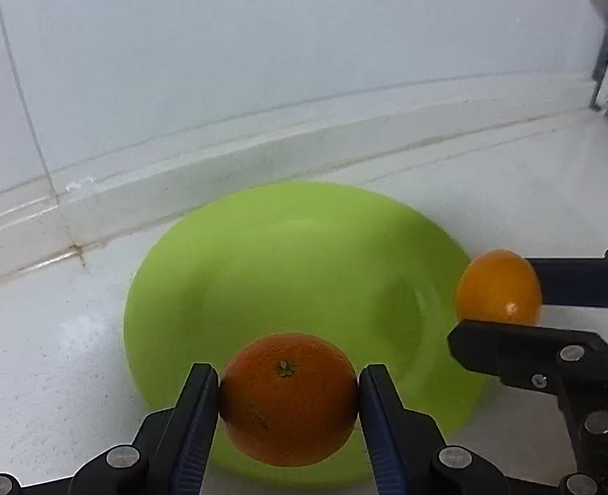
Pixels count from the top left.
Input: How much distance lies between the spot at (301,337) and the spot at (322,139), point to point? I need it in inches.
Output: I'd say 10.5 inches.
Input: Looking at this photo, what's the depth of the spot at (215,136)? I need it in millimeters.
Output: The camera is 320 millimeters from the spot at (215,136).
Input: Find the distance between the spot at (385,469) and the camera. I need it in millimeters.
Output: That's 82 millimeters.
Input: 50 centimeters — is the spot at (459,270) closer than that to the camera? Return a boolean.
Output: True
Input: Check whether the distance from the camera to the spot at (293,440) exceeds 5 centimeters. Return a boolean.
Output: True
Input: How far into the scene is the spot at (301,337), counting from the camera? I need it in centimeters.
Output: That's 11.9 centimeters.
